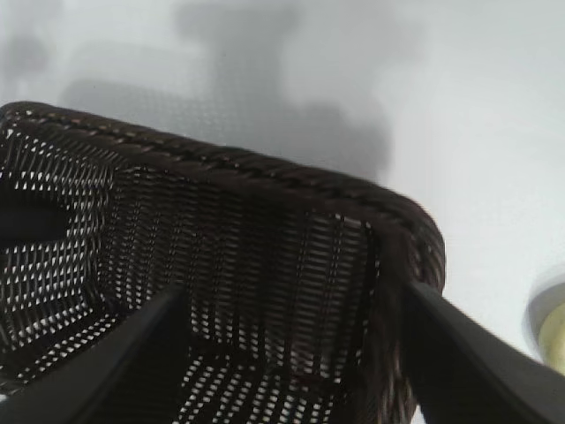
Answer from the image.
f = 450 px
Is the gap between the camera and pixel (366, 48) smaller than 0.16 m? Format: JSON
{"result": false}

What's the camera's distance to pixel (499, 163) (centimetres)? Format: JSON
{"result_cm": 30.2}

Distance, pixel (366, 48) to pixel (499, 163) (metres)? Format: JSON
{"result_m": 0.124}

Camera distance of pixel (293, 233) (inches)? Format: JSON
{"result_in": 13.6}

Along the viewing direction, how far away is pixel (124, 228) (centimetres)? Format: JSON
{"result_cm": 39.7}

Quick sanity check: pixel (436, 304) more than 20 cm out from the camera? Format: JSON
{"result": false}

